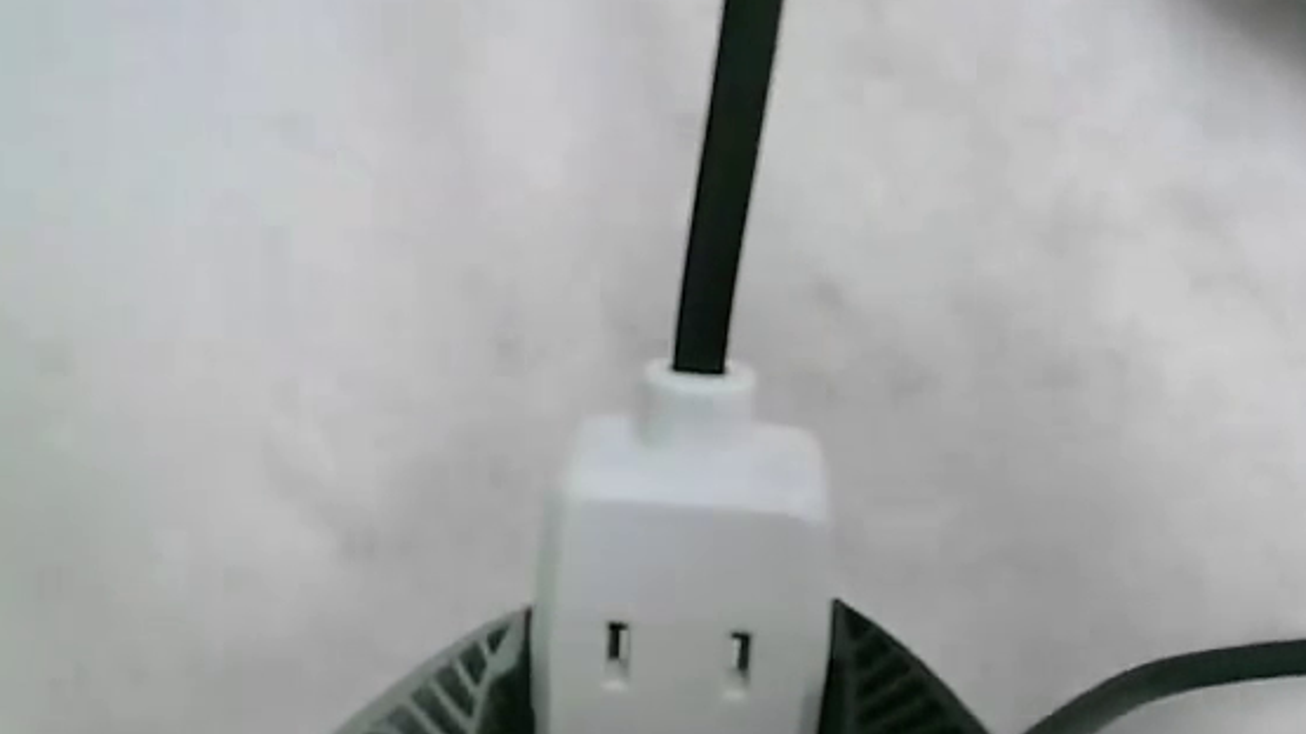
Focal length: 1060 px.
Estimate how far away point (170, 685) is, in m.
0.18
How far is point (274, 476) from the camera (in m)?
0.18
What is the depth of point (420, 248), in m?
0.17
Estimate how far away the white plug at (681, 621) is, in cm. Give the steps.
Actual size ≈ 2.9 cm
Edges: (535, 611), (826, 631)
Size in the image = √((826 - 535)² + (631 - 611)²) = 292 px
Depth = focal length · actual size / size in the image = 1060 · 2.9 / 292 = 10.5 cm
